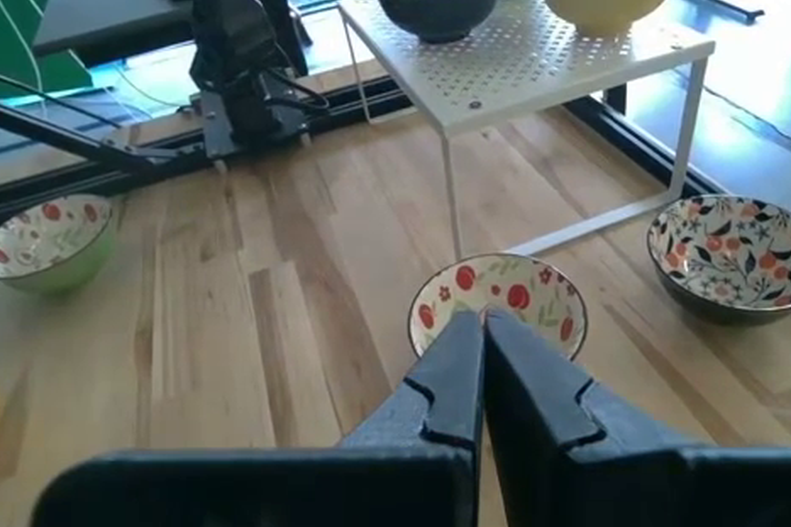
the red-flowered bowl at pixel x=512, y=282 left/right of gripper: right
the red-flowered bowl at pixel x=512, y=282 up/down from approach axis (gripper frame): 12.3 centimeters down
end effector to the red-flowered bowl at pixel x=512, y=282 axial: 28.5 centimeters
